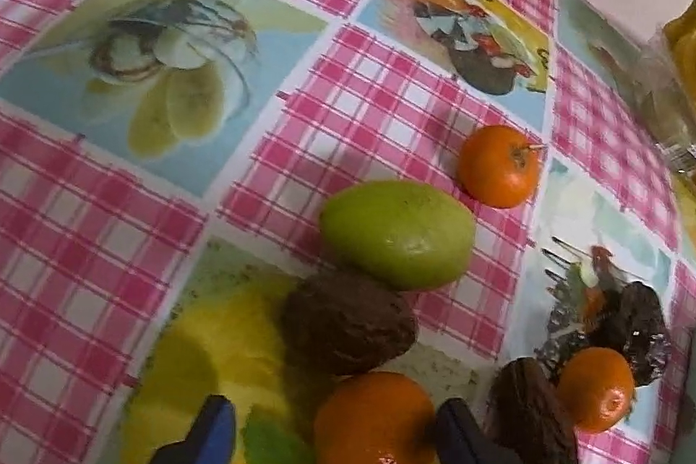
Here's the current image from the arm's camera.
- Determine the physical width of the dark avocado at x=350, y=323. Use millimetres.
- Approximately 39 millimetres.
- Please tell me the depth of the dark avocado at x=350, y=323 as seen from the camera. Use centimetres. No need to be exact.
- About 12 centimetres from the camera.
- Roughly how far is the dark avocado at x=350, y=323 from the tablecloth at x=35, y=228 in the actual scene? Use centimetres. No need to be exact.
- I'd say 11 centimetres.
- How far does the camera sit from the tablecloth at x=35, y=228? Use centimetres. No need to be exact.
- About 13 centimetres.
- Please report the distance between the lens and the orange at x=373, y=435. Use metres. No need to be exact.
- Estimated at 0.11 metres.
